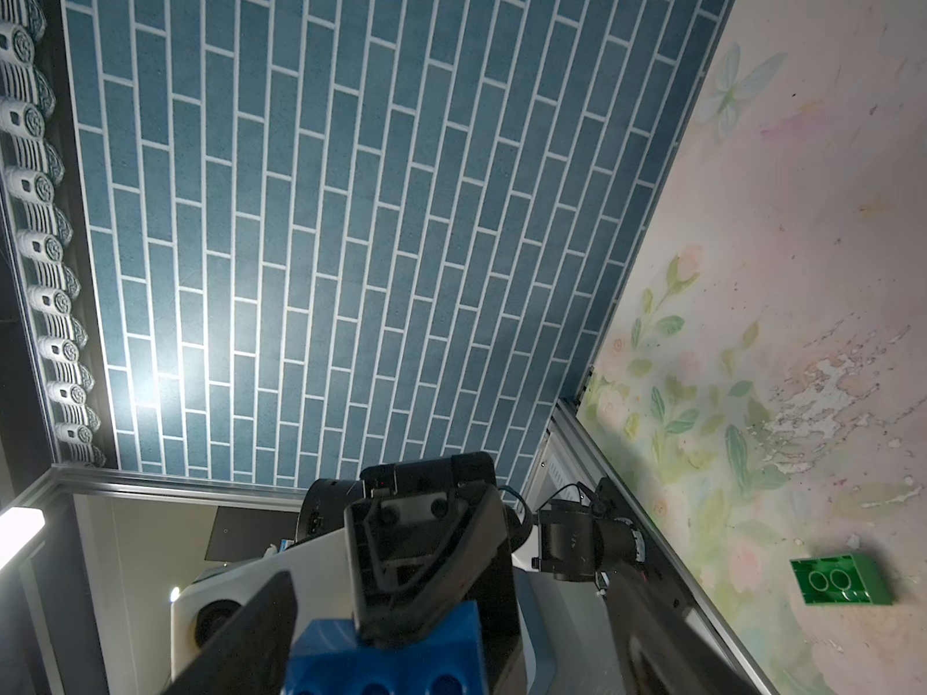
Question: Distance the end effector must still advance to draw level with the green brick?
Answer: 13.9 centimetres

Question: Quick one: lateral offset from the jaws to the green brick?
Answer: right by 30.8 centimetres

